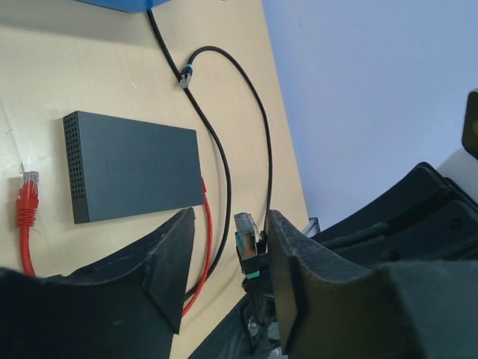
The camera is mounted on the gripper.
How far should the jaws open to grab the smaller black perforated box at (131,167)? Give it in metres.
Around 0.096 metres, I'd say.
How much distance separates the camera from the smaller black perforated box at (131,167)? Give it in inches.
Approximately 11.6 inches.
